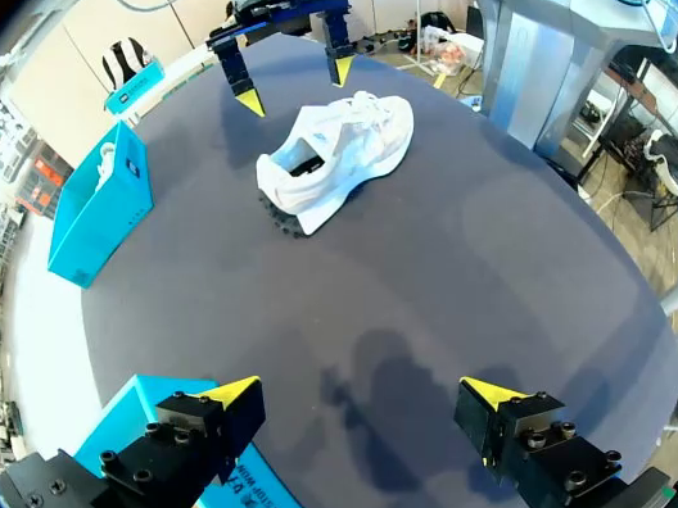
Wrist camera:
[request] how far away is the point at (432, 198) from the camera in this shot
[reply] 37.2cm
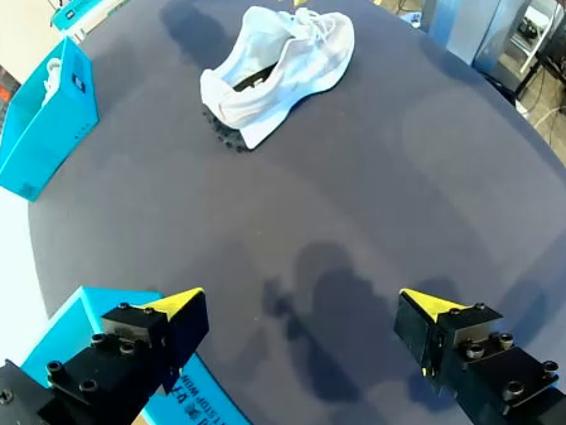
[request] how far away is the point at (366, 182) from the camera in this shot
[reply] 33.0cm
